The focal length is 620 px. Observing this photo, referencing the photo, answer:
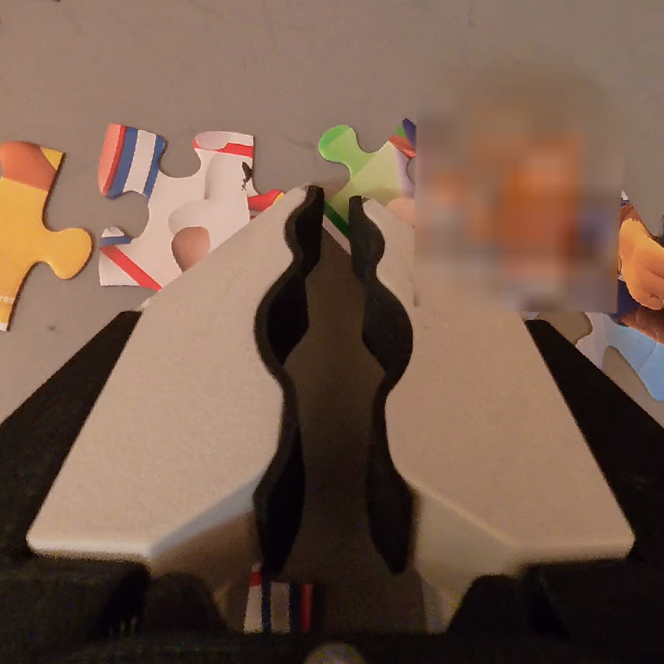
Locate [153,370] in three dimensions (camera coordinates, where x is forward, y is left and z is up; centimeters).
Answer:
(8.8, 2.5, -0.5)

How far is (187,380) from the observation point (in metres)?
0.086

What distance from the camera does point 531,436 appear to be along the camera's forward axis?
7.8 cm

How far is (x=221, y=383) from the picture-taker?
0.281 feet

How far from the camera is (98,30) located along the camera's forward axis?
0.452 feet

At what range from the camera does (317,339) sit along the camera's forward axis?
149 millimetres

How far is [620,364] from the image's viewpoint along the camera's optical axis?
0.175 m

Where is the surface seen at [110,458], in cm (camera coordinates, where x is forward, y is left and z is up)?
(7.6, 2.6, -1.4)

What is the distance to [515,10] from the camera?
0.173 meters

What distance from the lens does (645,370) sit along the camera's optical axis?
17.7 cm

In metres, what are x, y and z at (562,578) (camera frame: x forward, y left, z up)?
(0.065, -0.023, -0.024)

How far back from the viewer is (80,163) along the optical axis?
0.443 ft
